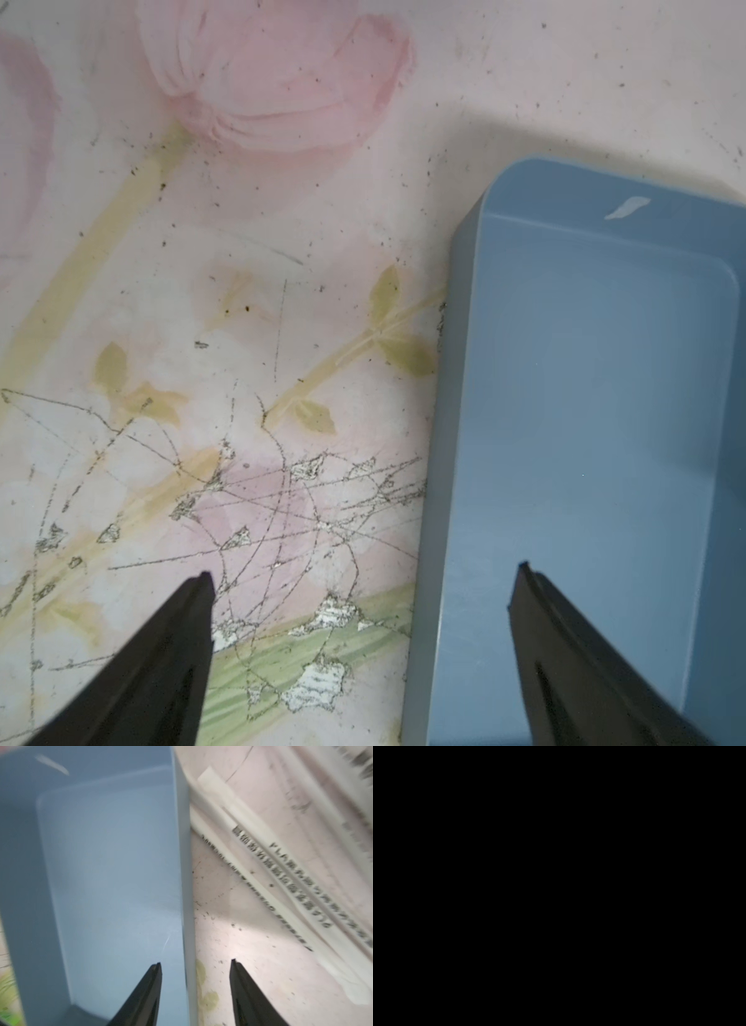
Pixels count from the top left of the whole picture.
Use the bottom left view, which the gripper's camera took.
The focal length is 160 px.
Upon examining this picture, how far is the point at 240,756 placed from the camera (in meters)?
0.106

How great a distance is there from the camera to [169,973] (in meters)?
0.154

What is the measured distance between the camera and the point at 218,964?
13.9cm

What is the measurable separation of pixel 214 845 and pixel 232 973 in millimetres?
84

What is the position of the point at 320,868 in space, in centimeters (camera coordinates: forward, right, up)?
(10.4, 9.3, 1.2)

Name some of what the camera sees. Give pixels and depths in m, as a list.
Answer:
- storage box (108, 866): 0.149 m

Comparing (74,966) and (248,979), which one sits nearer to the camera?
(248,979)

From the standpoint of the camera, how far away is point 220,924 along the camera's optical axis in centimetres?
13.2

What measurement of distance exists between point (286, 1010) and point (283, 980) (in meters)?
0.026

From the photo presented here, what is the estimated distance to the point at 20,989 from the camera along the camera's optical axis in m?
0.169

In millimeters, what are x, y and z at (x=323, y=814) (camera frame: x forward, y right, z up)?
(98, 91, 44)

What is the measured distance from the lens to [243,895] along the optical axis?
122 mm

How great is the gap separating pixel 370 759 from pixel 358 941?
109mm

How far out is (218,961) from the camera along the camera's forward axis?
13.8 cm

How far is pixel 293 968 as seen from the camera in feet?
0.394

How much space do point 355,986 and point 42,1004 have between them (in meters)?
0.296

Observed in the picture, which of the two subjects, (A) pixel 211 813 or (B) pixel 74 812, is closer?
(A) pixel 211 813

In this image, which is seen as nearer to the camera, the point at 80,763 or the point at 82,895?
the point at 80,763
